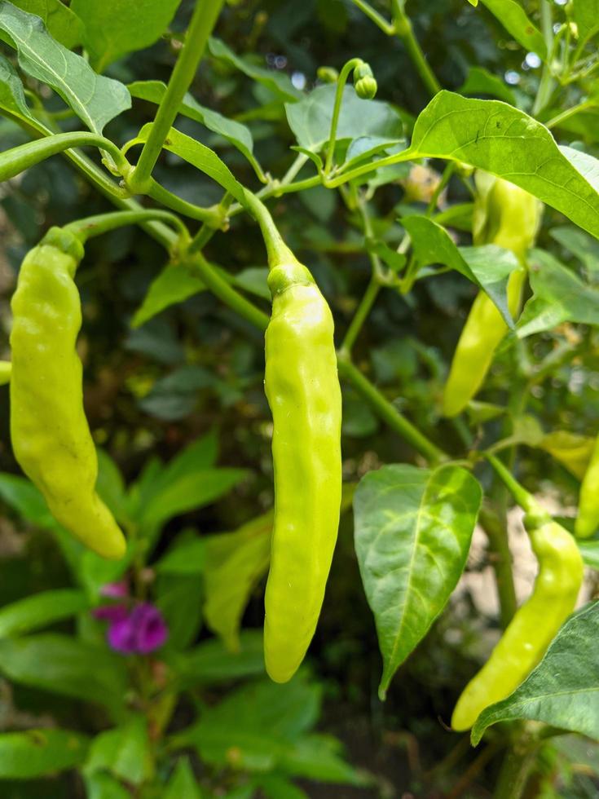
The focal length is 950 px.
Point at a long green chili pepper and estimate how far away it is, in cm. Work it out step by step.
Position in the image: (55, 394)
Edges: (37, 244), (84, 543)
Size in pixels = √((84 − 37)² + (543 − 244)²) = 303 px
Real size ≈ 7.6 cm
Distance from the camera = focal length × real size / size in pixels = 950 × 7.6 / 303 = 23.8 cm
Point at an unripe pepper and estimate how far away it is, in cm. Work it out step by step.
Position in the image: (300, 463)
Edges: (284, 682), (303, 267)
Size in pixels = √((303 − 284)² + (682 − 267)²) = 415 px
Real size ≈ 9.6 cm
Distance from the camera = focal length × real size / size in pixels = 950 × 9.6 / 415 = 22.0 cm
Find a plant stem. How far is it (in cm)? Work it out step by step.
Position in the image: (121, 221)
Edges: (64, 226), (180, 219)
Size in pixels = √((180 − 64)² + (226 − 219)²) = 116 px
Real size ≈ 3.1 cm
Distance from the camera = focal length × real size / size in pixels = 950 × 3.1 / 116 = 25.4 cm
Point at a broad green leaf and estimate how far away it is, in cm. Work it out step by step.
Position in the image: (411, 549)
Edges: (383, 698), (425, 470)
Size in pixels = √((425 − 383)² + (698 − 470)²) = 232 px
Real size ≈ 6.7 cm
Distance from the camera = focal length × real size / size in pixels = 950 × 6.7 / 232 = 27.4 cm
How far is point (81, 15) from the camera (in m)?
0.283
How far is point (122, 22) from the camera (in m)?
0.285
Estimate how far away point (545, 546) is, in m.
0.282
